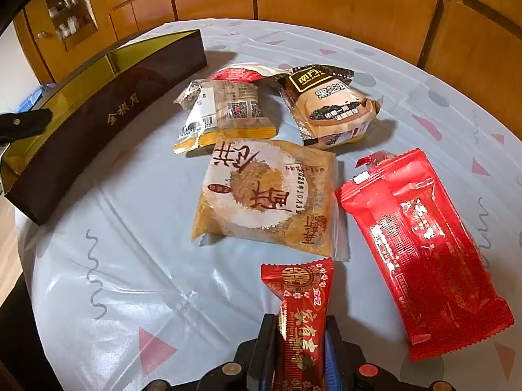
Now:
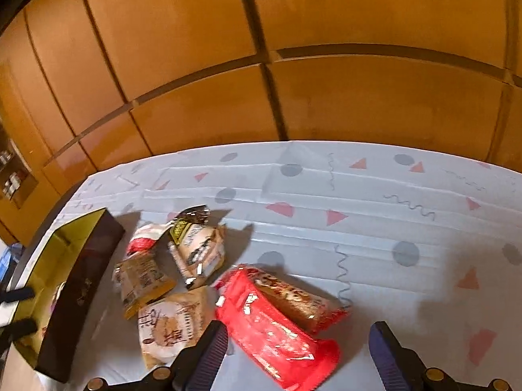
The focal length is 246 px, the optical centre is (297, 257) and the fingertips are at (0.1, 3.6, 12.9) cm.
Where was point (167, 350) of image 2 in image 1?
[249, 215]
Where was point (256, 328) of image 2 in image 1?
[420, 238]
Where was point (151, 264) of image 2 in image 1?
[252, 95]
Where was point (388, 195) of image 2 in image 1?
[519, 182]
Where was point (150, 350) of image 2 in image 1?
[217, 204]
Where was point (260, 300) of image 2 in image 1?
[442, 200]
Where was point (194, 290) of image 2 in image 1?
[318, 150]
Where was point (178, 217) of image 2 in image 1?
[307, 67]
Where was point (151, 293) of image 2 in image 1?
[238, 130]
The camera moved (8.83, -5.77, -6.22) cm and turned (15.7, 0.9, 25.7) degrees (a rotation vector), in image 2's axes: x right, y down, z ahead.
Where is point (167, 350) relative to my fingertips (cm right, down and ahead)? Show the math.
Match in image 1: (249, 215)
Lens distortion: too large to triangulate
Depth by eye ~ 18.1 cm
Right of the camera ~ -11.3 cm
Down from the camera ~ 8.1 cm
Offset = (right, down, depth) - fingertips = (-11.3, 8.1, 18.1) - (0.1, 3.6, 12.9) = (-11.4, 4.5, 5.2) cm
Between the fingers? no
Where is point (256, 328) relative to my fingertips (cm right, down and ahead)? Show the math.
Match in image 1: (420, 238)
Lens distortion: large, but it has little effect on this depth
With the camera's turn undone = (420, 238) rotated by (-15.7, -0.9, -25.7) degrees = (409, 253)
Shift in x = 409 - 256 = 153 px
Pixels from centre = 409 - 297 = 112 px
Depth = (focal length * move right - pixels from centre * move ahead) / shift = (246 * 8.83 - 112 * (-6.22)) / 153 = (2172.18 - (-696.64)) / 153 = 2868.82 / 153 = 18.8 cm
Right of the camera ~ -3.2 cm
Down from the camera ~ 5.6 cm
Offset = (right, down, depth) - fingertips = (-3.2, 5.6, 18.8) - (0.1, 3.6, 12.9) = (-3.3, 2.0, 5.9) cm
Between the fingers? no
